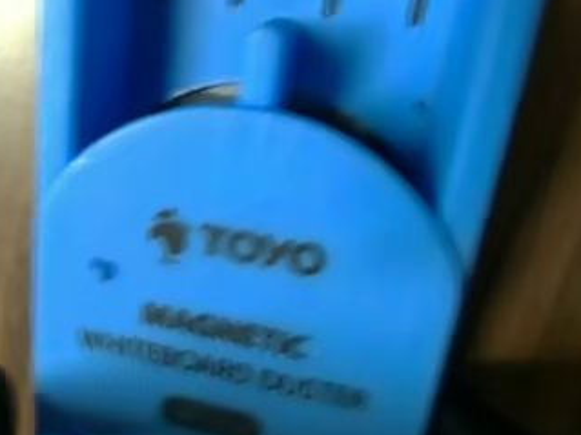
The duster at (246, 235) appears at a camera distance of 63 mm.
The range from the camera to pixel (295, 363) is 68 mm.
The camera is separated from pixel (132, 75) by 70 mm.
